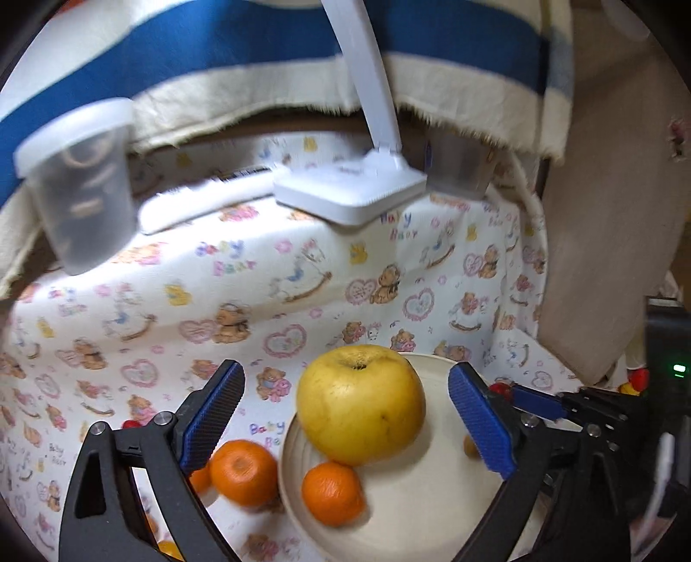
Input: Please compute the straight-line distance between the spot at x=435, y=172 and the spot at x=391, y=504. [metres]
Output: They're about 0.305m apart.
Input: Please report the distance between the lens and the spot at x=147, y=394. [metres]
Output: Maybe 0.172m.
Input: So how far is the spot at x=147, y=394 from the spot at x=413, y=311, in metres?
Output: Straight line: 0.265m.
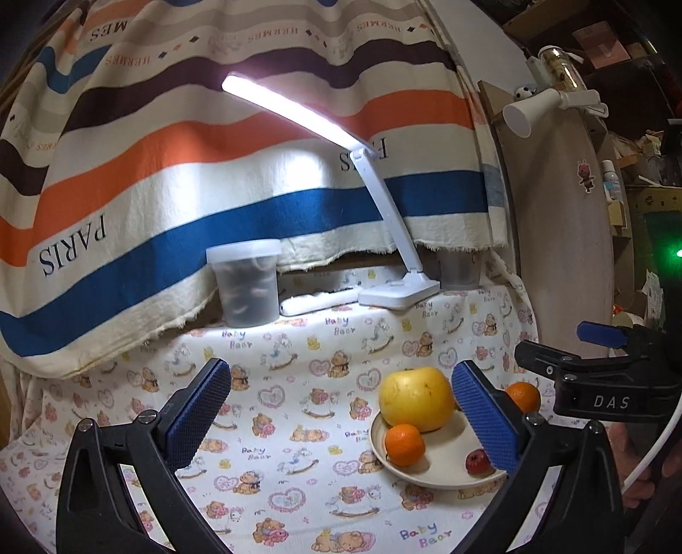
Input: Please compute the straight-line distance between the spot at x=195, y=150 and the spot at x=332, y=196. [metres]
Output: They're about 0.219m apart.
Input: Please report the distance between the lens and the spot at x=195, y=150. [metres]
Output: Maybe 0.281m.
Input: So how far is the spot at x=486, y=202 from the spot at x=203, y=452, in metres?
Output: Straight line: 0.525m.
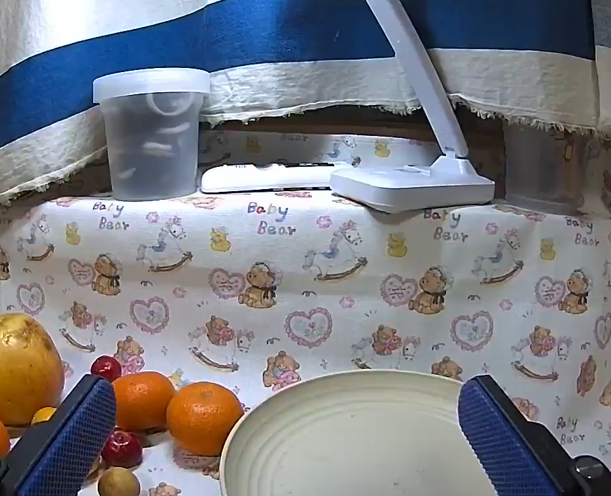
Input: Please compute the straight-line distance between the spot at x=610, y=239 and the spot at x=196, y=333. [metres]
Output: They're about 0.373m apart.
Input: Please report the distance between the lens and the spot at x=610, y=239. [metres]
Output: Maybe 0.298m.
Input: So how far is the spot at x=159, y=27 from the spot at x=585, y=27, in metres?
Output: Straight line: 0.372m.
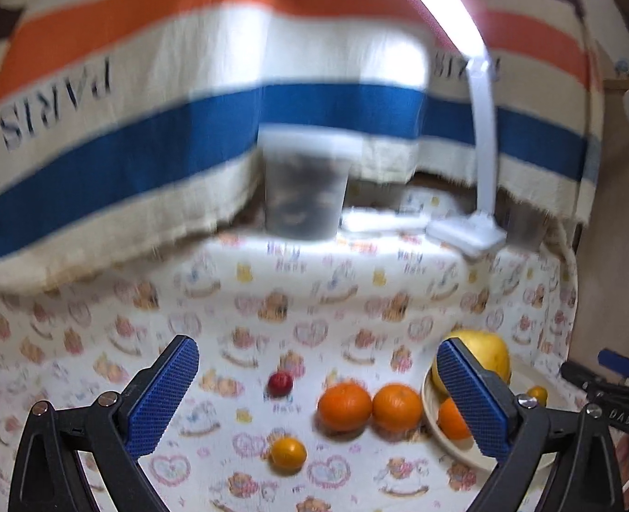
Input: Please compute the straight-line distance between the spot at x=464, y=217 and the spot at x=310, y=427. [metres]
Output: They're about 0.346m apart.
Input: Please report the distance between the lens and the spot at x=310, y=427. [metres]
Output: Maybe 0.231m.
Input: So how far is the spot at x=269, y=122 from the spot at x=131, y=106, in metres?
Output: Straight line: 0.145m.
